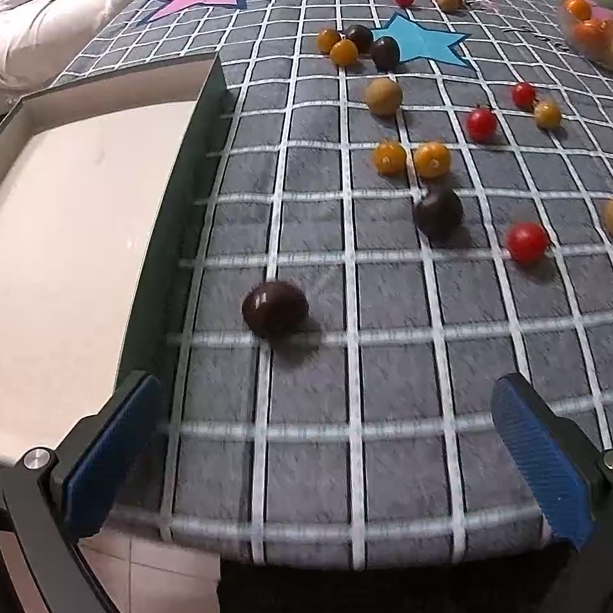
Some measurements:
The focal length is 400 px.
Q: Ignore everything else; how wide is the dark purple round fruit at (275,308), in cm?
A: Just about 3 centimetres.
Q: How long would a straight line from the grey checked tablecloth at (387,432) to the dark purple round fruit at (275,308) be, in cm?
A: The distance is about 7 centimetres.
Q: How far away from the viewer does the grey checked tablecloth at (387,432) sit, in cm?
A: The depth is 15 centimetres.
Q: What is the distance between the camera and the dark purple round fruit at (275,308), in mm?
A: Depth: 166 millimetres.
